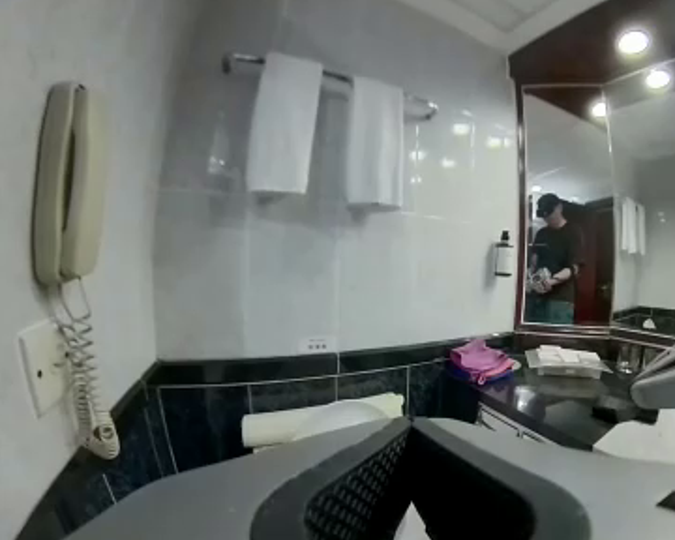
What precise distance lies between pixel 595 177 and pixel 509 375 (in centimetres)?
86.4

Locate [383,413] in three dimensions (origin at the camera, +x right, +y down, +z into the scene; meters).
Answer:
(0.095, 0.334, 0.608)

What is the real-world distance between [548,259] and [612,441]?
0.757m

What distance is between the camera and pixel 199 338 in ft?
2.254

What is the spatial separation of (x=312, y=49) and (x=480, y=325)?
41.31 inches

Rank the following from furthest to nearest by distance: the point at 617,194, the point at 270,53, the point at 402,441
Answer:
the point at 617,194 → the point at 270,53 → the point at 402,441

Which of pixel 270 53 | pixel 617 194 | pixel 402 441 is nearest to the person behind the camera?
pixel 402 441

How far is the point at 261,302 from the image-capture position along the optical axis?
0.723 meters

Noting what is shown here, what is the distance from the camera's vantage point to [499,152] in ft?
2.993

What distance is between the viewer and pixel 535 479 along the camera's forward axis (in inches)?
1.94

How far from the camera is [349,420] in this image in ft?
1.928

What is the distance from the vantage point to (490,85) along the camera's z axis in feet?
2.951

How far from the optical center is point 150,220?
630 mm

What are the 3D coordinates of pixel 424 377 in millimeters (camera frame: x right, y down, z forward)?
(271, 354, 849)

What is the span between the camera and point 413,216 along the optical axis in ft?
2.697

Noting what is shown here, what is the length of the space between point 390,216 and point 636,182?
977mm

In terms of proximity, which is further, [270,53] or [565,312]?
[565,312]

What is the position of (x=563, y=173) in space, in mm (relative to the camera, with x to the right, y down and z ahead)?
(879, -406, 864)

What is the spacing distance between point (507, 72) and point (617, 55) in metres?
0.470

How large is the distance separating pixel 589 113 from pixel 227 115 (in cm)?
130.9

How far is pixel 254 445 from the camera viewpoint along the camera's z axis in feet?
2.063

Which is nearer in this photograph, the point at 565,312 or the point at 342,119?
the point at 342,119

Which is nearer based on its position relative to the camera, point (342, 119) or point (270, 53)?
point (270, 53)
